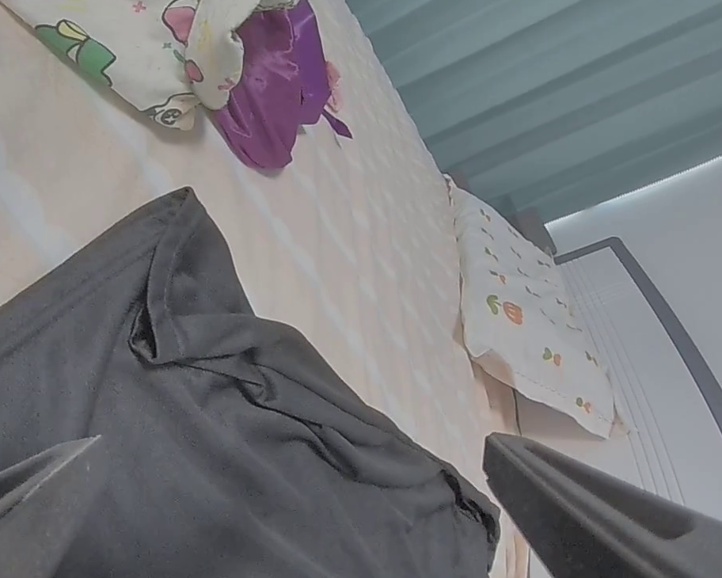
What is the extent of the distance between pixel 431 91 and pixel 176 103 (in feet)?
4.567

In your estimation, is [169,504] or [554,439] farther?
[554,439]

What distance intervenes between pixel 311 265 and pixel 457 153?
1.356 metres

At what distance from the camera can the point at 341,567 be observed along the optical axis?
0.235 m

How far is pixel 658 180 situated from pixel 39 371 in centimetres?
187.9

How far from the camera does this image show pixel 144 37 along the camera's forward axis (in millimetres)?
178

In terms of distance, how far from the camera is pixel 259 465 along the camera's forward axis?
0.198 metres

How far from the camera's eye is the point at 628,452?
707 mm

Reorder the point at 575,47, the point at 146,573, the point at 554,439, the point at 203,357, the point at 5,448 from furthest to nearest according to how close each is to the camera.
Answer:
1. the point at 575,47
2. the point at 554,439
3. the point at 203,357
4. the point at 146,573
5. the point at 5,448

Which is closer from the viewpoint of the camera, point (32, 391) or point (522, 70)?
point (32, 391)

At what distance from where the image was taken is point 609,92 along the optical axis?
1282 mm

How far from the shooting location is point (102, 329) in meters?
0.136

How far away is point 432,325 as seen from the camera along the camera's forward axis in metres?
0.575

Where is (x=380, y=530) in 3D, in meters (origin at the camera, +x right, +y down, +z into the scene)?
(0.019, 0.178, 0.286)

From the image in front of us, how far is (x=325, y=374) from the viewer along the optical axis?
26.1 cm

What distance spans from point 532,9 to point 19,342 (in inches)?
62.67

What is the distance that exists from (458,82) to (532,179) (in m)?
0.469

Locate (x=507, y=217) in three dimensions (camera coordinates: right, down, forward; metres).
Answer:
(0.566, -0.266, 1.547)

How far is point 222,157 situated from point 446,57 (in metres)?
1.342

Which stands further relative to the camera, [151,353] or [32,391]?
[151,353]

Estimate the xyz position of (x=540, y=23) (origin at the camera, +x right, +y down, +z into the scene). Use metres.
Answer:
(0.645, -0.877, 1.194)

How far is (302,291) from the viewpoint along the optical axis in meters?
0.297

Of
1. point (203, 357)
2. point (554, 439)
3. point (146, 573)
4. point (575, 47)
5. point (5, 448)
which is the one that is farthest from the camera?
point (575, 47)
